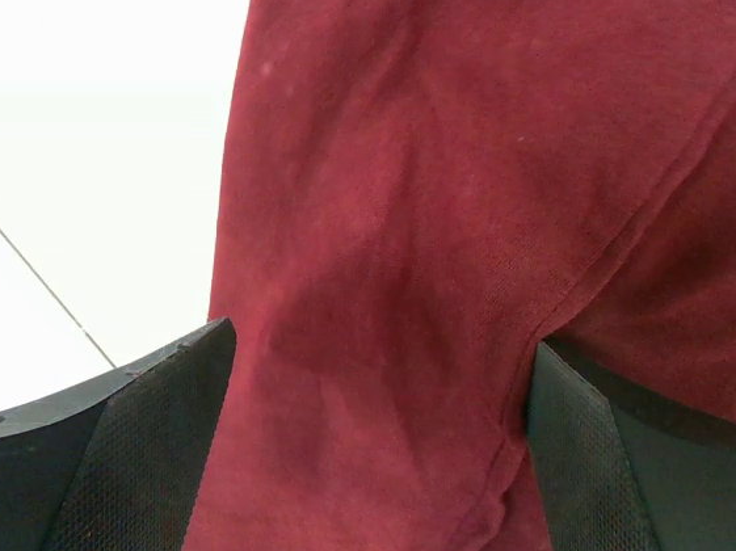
front-most of the point at (62,270), the point at (249,211):
point at (249,211)
the point at (446,276) depth from viewpoint (mm):
127
straight-line distance the point at (29,469) to the point at (291,547) (mm):
134
direct distance the point at (62,270)–the point at (726,147) (mm):
233
nearer to lens (the point at (391,500) / the point at (726,147)):
point at (726,147)
the point at (391,500) → the point at (446,276) length (mm):
74
